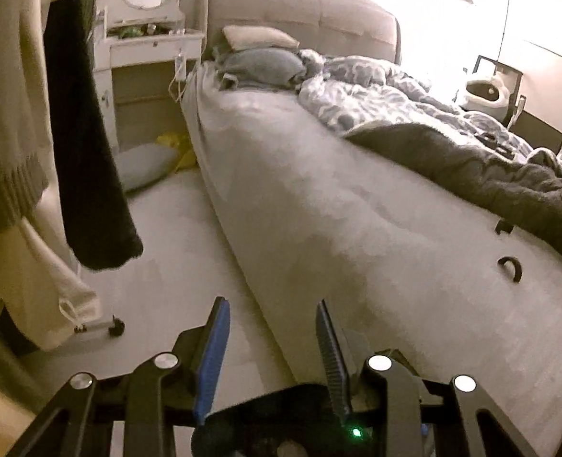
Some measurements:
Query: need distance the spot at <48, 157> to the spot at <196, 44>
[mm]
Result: 1301
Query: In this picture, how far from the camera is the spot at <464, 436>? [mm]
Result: 47
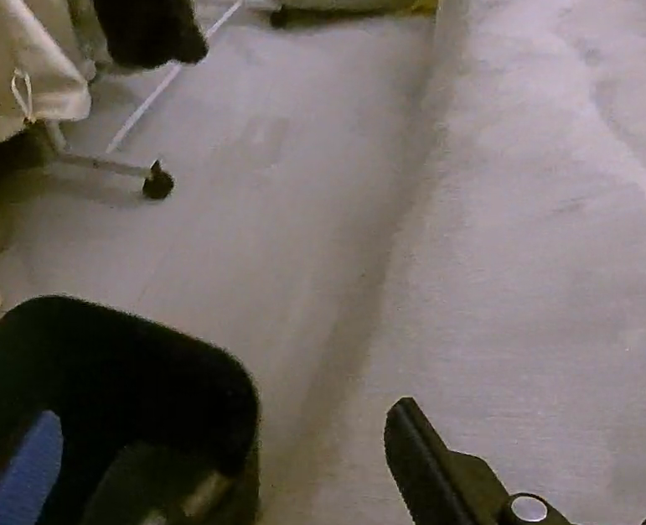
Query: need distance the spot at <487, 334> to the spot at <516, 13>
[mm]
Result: 300
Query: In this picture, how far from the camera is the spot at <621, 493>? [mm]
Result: 126
